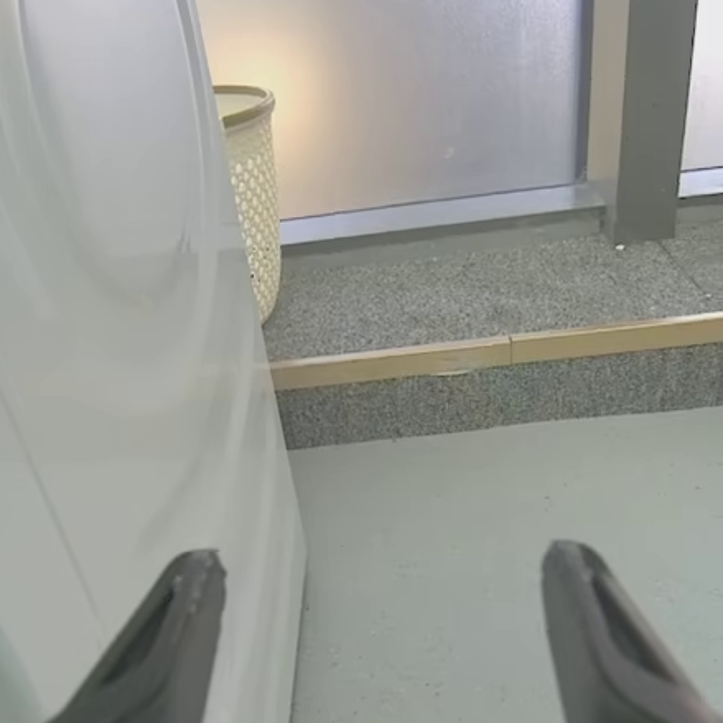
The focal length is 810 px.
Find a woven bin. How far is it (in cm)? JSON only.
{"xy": [244, 102], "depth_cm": 85.7}
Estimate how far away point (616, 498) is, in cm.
85.8
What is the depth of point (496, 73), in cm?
107.8
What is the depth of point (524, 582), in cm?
76.7
